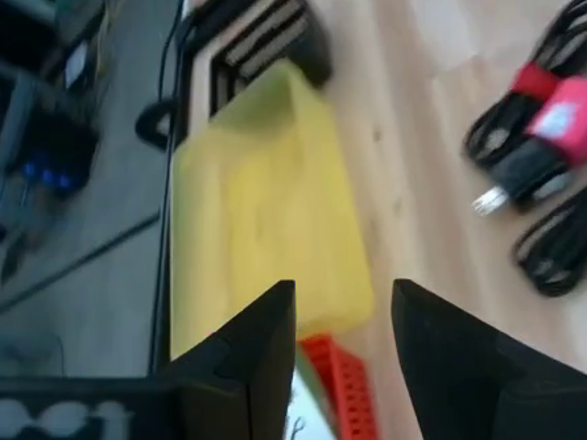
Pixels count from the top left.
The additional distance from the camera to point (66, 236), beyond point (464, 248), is 2.9 m.
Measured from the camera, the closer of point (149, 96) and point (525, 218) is point (525, 218).
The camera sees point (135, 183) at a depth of 2.7 m.
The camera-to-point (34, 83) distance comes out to 3.3 m.
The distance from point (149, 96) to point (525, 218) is 3.0 m.
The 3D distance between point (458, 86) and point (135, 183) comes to 2.6 m.
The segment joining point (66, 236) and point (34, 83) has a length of 1.2 m.
